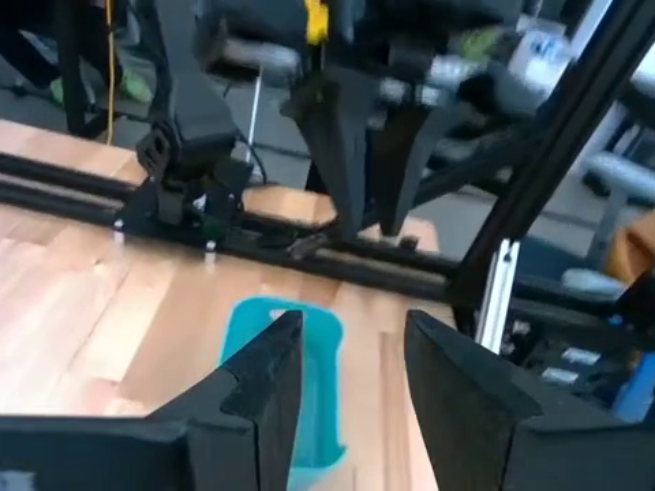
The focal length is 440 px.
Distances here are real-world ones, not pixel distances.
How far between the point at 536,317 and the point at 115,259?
51.2 cm

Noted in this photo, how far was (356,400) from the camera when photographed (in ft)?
1.39

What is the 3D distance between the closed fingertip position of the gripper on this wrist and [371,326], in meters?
0.41

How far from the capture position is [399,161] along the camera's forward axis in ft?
0.79

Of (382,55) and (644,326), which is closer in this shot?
(382,55)

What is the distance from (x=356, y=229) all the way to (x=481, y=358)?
0.522 feet

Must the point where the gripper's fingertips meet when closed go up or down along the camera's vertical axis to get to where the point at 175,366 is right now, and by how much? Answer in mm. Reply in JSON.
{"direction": "down", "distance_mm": 92}

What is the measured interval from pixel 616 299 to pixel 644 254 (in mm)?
565

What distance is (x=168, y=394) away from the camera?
378 mm

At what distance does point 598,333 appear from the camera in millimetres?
568

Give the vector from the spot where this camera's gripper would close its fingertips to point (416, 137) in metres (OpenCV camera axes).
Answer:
(0.041, -0.077, 0.125)

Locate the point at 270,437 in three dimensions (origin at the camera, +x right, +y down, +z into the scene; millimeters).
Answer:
(-9, 29, 66)

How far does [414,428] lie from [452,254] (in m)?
0.28

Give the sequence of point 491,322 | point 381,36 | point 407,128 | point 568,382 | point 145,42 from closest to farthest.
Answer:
1. point 381,36
2. point 407,128
3. point 145,42
4. point 491,322
5. point 568,382

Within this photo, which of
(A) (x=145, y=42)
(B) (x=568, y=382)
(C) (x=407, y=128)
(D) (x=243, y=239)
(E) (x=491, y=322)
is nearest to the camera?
(C) (x=407, y=128)

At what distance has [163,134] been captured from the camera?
427mm

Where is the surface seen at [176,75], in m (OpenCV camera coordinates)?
(-0.144, -0.161, 0.415)

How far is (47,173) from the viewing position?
0.55 metres

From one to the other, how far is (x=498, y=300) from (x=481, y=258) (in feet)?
0.17

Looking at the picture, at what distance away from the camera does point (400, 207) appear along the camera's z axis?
0.24 meters

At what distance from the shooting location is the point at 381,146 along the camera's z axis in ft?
0.82

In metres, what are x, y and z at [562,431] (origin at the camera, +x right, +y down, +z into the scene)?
(0.027, 0.022, 0.052)

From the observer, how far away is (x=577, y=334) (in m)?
0.57

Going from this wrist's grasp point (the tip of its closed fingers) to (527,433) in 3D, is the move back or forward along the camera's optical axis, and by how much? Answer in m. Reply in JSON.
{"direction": "back", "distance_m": 0.053}

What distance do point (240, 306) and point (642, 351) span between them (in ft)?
1.73

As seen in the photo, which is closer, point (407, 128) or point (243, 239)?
point (407, 128)

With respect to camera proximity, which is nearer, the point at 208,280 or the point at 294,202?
the point at 208,280
